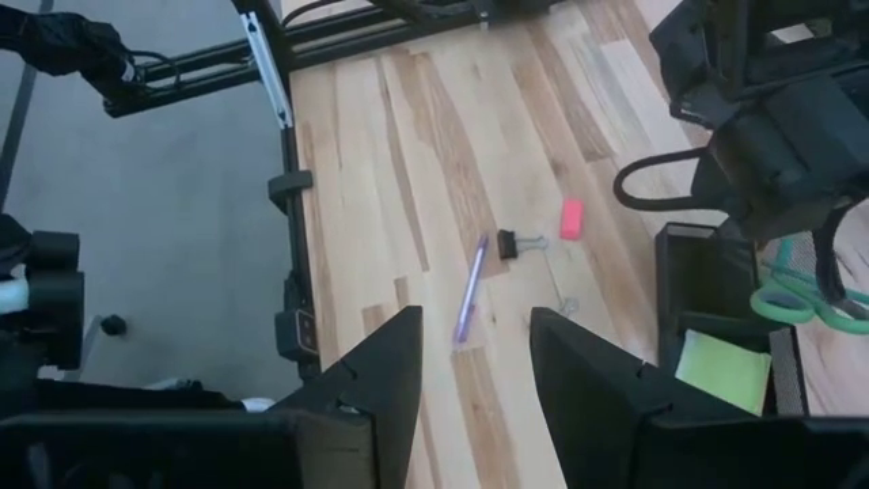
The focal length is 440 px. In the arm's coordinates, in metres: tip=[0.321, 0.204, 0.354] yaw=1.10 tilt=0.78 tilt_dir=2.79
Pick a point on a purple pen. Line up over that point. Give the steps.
Purple pen: pixel (459, 334)
Spot straight below the gripper: (488, 410)
Error right in the image ≈ -0.029 m
Error up in the image ≈ 0.079 m
Image right, in the arm's axes = (cos(yaw), sin(yaw)) = (cos(1.10), sin(1.10)) = (0.454, 0.891)
Image up, in the arm's axes = (-sin(yaw), cos(yaw)) = (-0.891, 0.454)
Move = error right × image right + error up × image up = -0.029 × (0.454, 0.891) + 0.079 × (-0.891, 0.454) = (-0.084, 0.010) m
Goal = tip + move = (0.321, 0.204) + (-0.084, 0.010) = (0.237, 0.214) m
Distance to move = √((-0.084)² + 0.010²) = 0.085 m
Lined up before moving (within 0.02 m)? 0.085 ≥ 0.02, so no
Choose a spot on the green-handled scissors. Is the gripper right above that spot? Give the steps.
Green-handled scissors: pixel (789, 300)
Spot straight below the gripper: (488, 410)
Error right in the image ≈ 0.230 m
Error up in the image ≈ 0.070 m
Image right, in the arm's axes = (cos(yaw), sin(yaw)) = (cos(1.10), sin(1.10)) = (0.454, 0.891)
Image up, in the arm's axes = (-sin(yaw), cos(yaw)) = (-0.891, 0.454)
Move = error right × image right + error up × image up = 0.230 × (0.454, 0.891) + 0.070 × (-0.891, 0.454) = (0.042, 0.237) m
Goal = tip + move = (0.321, 0.204) + (0.042, 0.237) = (0.363, 0.441) m
Distance to move = √(0.042² + 0.237²) = 0.241 m
Lined up (within 0.02 m)? 0.241 ≥ 0.02, so no
